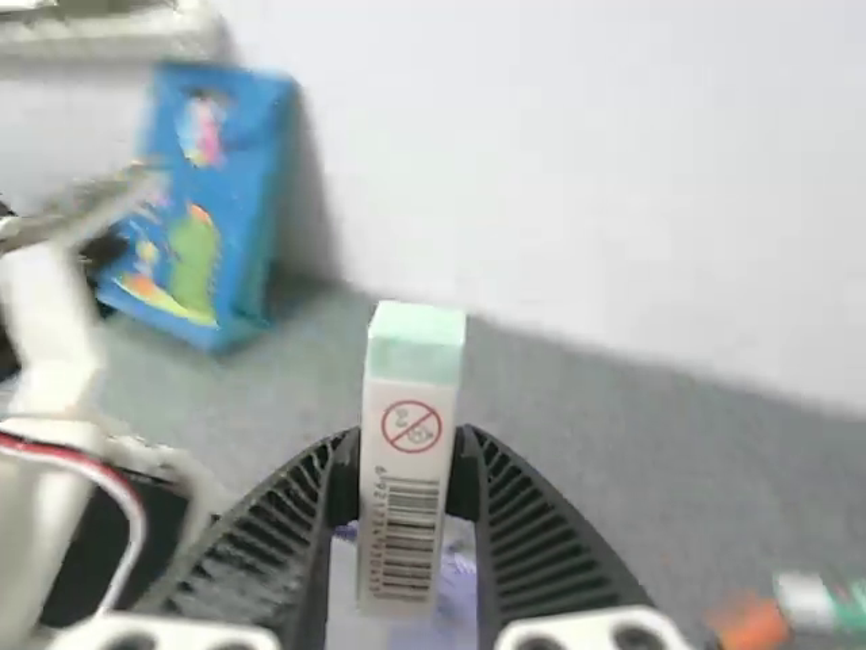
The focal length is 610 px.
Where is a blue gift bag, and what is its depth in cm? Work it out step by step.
Position in the image: (191, 278)
Edges: (178, 336), (211, 66)
Apparent size = √((211 − 178)² + (336 − 66)²) = 272 px
Real size ≈ 27.0 cm
Distance from the camera = focal length × real size ÷ apparent size = 610 × 27.0 ÷ 272 = 60.6 cm
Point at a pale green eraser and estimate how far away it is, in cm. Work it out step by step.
Position in the image: (416, 341)
Edges: (369, 337), (461, 349)
Apparent size = √((461 − 369)² + (349 − 337)²) = 93 px
Real size ≈ 1.6 cm
Distance from the camera = focal length × real size ÷ apparent size = 610 × 1.6 ÷ 93 = 10.5 cm
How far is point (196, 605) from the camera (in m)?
0.073
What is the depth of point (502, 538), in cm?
9.2
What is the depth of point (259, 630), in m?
0.070
